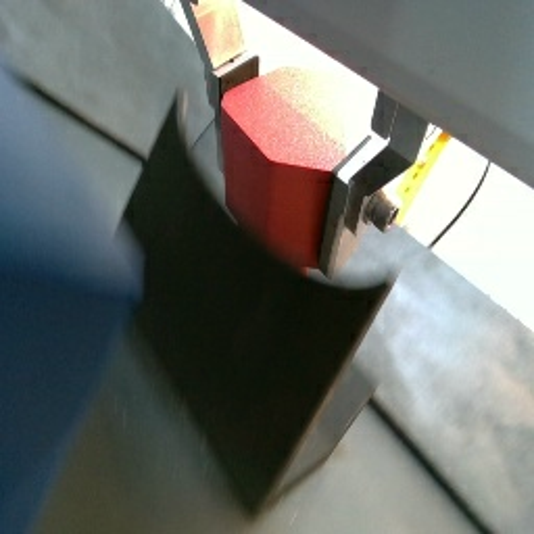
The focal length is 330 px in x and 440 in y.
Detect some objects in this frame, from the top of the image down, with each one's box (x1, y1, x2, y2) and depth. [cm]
blue object: [0, 69, 142, 534], 13.9 cm
black curved holder: [125, 104, 390, 511], 11.6 cm

